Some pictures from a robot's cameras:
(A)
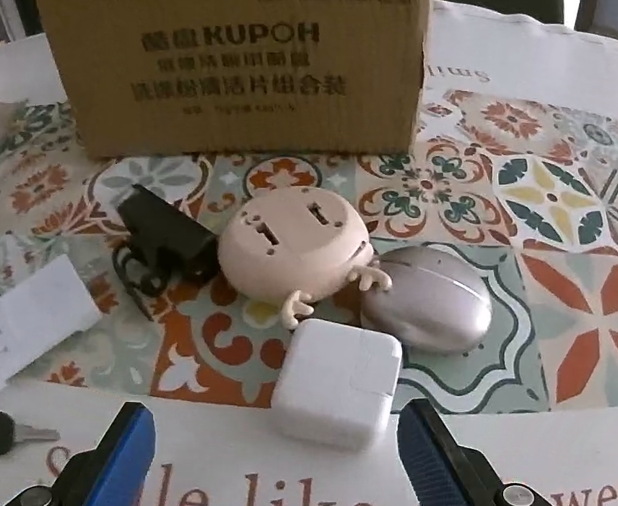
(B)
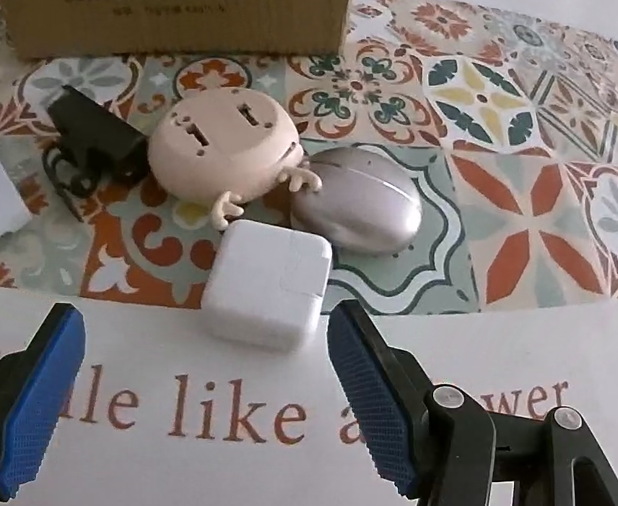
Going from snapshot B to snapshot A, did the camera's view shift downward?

No

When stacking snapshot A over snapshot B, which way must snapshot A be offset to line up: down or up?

Up

